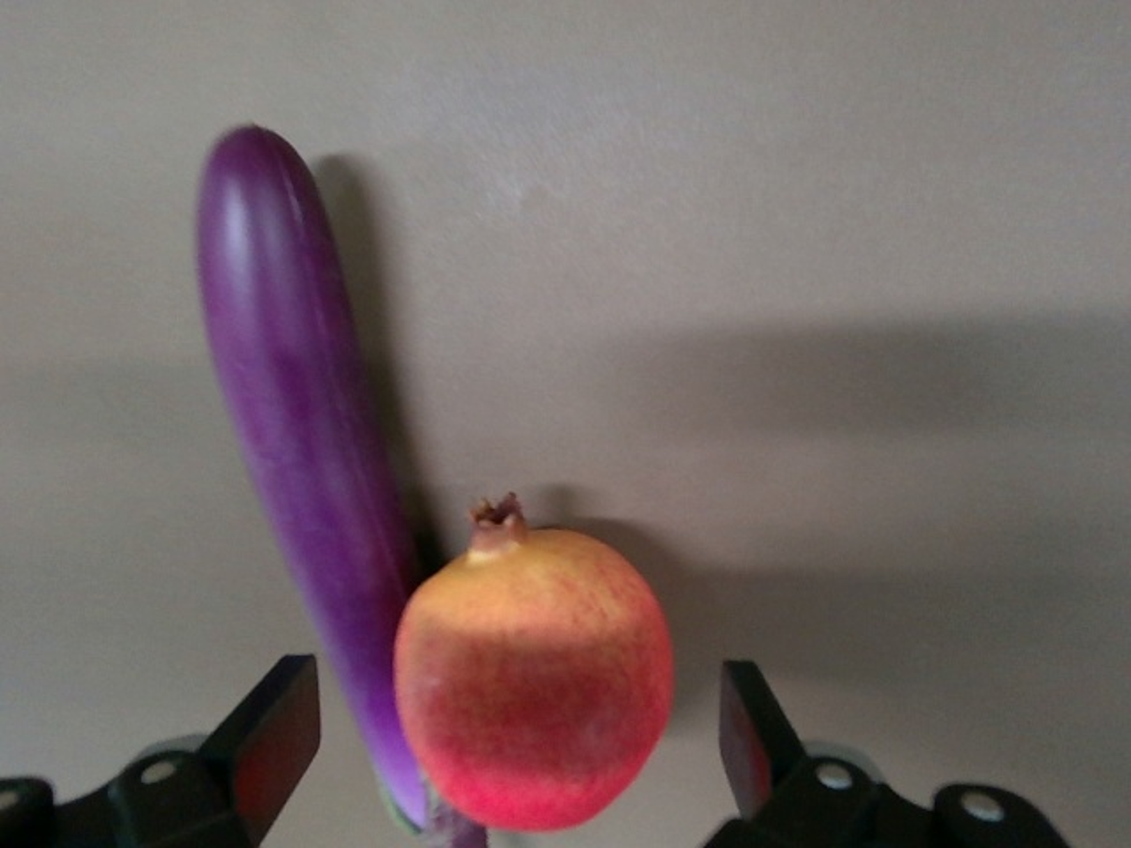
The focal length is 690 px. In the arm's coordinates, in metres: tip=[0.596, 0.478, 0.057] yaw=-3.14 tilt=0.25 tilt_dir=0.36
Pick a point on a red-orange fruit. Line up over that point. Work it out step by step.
Red-orange fruit: pixel (531, 681)
Where the gripper would land: (525, 675)
Error right in the image: about 0.003 m
Error up in the image: about 0.001 m
Image right, in the arm's axes = (cos(yaw), sin(yaw)) = (cos(-3.14), sin(-3.14)) = (-1.000, -0.002)
Image up, in the arm's axes = (-sin(yaw), cos(yaw)) = (0.002, -1.000)
Move = error right * image right + error up * image up = 0.003 * (-1.000, -0.002) + 0.001 * (0.002, -1.000) = (-0.003, -0.001) m
New position = tip + move = (0.596, 0.478) + (-0.003, -0.001) = (0.593, 0.477) m
Length of the move = sqrt((-0.003)^2 + (-0.001)^2) = 0.003 m
Already lined up (within 0.02 m)? 0.003 < 0.02, so yes
